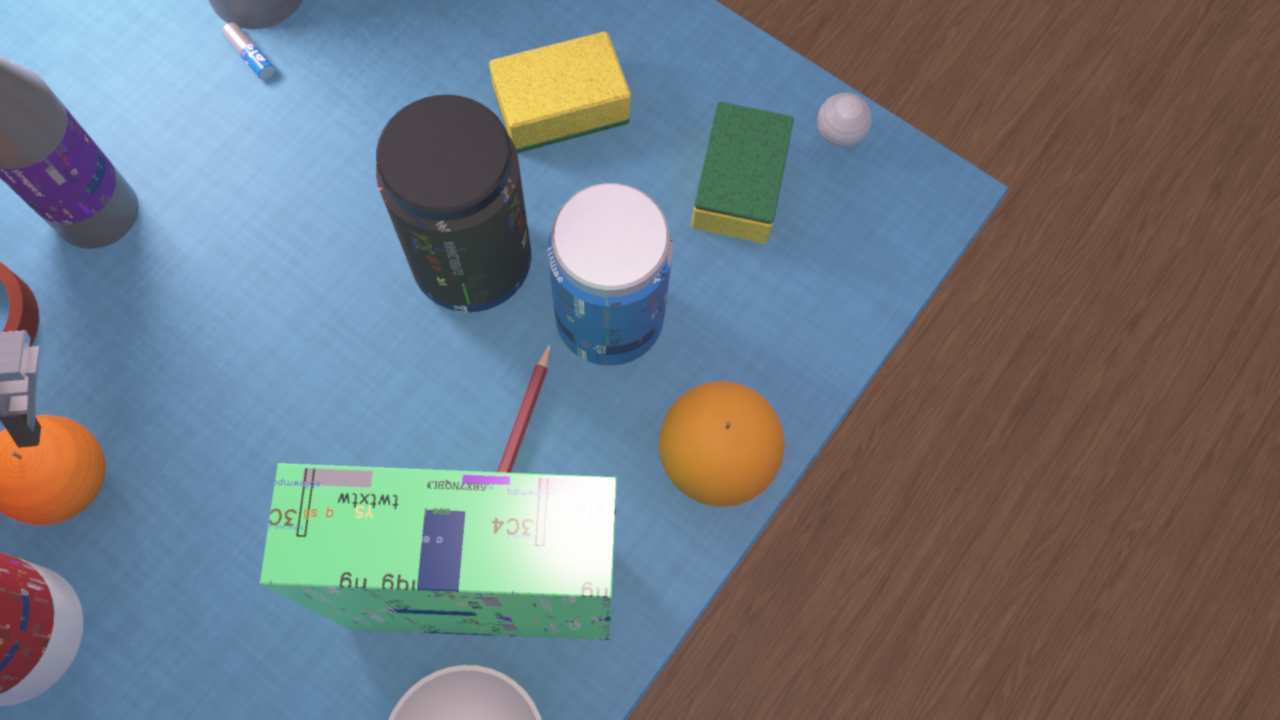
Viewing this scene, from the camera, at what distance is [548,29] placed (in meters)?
0.88

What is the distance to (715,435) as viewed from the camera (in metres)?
0.69

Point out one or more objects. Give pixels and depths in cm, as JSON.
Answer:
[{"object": "battery", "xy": [248, 51], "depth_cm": 84.5}, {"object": "jar", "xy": [610, 273], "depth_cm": 66.1}]

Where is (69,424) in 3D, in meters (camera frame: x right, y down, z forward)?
(-0.362, 0.041, 0.709)

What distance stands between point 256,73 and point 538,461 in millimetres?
370

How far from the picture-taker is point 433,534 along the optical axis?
0.54 meters

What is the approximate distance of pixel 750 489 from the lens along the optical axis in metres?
0.70

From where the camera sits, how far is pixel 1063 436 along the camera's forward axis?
1.65 meters

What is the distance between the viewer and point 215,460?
29.62 inches

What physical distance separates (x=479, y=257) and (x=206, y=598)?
0.28 m

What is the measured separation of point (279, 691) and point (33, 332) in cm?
30.7

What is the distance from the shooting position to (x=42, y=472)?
0.68 meters

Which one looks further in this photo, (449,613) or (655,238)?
(655,238)

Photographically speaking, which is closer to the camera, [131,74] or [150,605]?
[150,605]

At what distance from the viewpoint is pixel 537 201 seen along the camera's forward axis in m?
0.82

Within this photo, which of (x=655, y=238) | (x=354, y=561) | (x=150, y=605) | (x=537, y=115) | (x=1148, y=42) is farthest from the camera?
(x=1148, y=42)

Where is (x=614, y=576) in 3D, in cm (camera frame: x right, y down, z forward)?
(-1.7, 14.2, 73.4)

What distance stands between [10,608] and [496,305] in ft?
1.14
